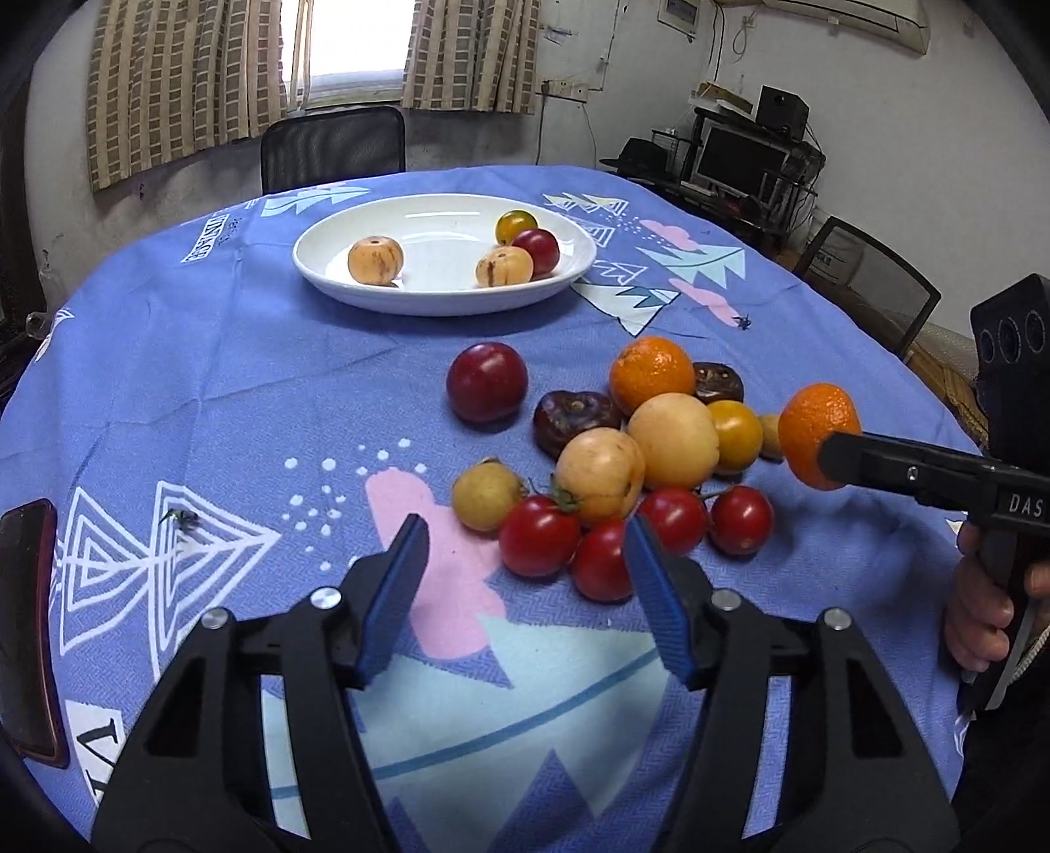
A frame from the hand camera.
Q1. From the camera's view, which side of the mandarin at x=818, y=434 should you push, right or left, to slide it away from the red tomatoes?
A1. left

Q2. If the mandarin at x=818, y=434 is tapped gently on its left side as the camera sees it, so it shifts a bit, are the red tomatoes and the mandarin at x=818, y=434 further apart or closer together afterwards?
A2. further apart

